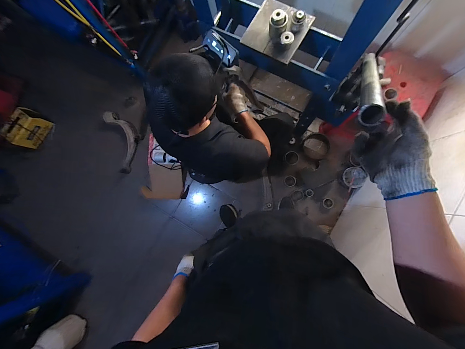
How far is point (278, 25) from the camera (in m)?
0.676
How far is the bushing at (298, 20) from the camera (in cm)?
69.7
